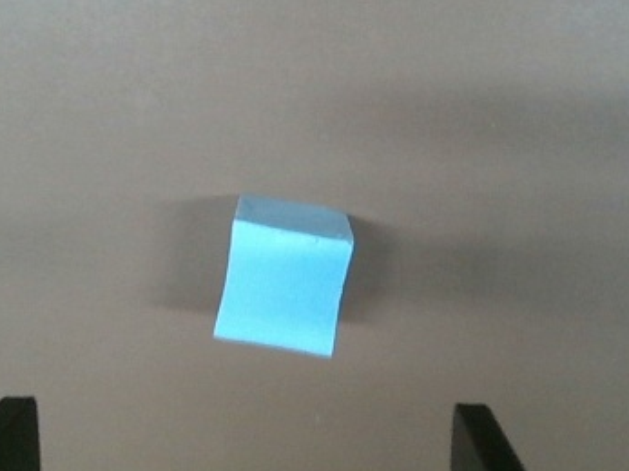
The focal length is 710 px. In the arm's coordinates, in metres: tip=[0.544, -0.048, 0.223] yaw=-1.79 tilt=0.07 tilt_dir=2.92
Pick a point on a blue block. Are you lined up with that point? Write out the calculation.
Blue block: at (290, 250)
Where the gripper would land: (268, 253)
Gap right in the picture ≈ 0.011 m
Gap up in the picture ≈ 0.001 m
Picture right, in the arm's axes = (cos(yaw), sin(yaw)) = (cos(-1.79), sin(-1.79)) = (-0.217, -0.976)
Picture up, in the arm's axes = (-sin(yaw), cos(yaw)) = (0.976, -0.217)
Move = gap right × picture right + gap up × picture up = 0.011 × (-0.217, -0.976) + 0.001 × (0.976, -0.217) = (-0.001, -0.011) m
Goal = tip + move = (0.544, -0.048) + (-0.001, -0.011) = (0.543, -0.059) m
Distance to move = √((-0.001)² + (-0.011)²) = 0.011 m
Lined up (within 0.02 m)? 0.011 < 0.02, so yes
